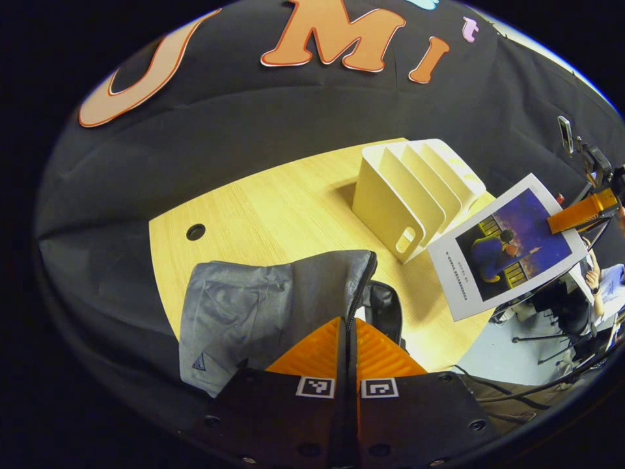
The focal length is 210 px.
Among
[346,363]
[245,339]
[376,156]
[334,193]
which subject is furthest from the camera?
[334,193]

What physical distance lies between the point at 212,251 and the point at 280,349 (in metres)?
0.303

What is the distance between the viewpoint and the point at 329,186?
628 millimetres

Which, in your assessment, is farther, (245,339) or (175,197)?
(175,197)

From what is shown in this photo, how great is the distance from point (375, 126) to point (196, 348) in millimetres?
947

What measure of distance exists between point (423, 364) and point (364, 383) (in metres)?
0.394

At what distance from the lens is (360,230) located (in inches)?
20.50

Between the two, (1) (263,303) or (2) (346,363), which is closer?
(2) (346,363)

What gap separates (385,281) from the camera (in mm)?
429

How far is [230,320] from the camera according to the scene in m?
0.342

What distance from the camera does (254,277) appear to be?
0.400 metres

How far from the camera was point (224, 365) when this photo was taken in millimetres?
280

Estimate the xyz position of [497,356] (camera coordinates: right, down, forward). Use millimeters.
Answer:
(1268, 1010, 770)

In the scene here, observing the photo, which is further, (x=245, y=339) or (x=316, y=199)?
(x=316, y=199)

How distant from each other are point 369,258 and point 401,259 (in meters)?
0.342

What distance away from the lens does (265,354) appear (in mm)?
303

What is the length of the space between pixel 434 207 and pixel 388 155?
18.2 centimetres

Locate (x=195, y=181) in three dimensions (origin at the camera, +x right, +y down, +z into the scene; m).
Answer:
(-0.349, -0.174, 0.526)

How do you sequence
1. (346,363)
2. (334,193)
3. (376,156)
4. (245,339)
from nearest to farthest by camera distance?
1. (346,363)
2. (245,339)
3. (376,156)
4. (334,193)

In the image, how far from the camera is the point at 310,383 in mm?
62

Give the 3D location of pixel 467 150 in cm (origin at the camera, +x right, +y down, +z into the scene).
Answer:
(81.2, -53.6, 80.5)

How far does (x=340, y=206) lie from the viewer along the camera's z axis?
574mm

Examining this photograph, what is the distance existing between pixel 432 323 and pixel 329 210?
0.414 m
